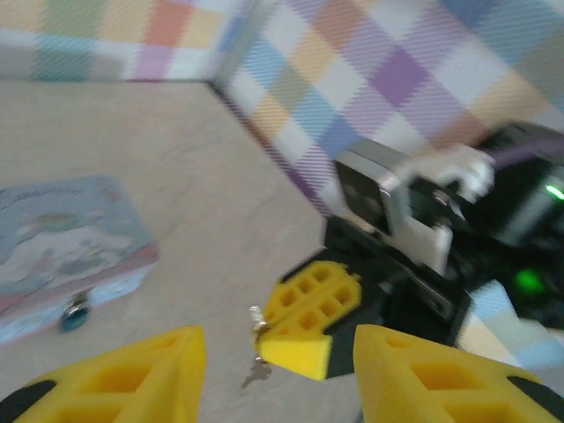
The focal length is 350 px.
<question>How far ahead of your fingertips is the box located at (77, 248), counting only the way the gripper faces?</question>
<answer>222 mm.</answer>
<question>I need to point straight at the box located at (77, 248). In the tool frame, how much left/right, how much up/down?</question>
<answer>198 mm left; 109 mm down.</answer>
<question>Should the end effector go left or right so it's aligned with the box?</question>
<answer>Left.</answer>
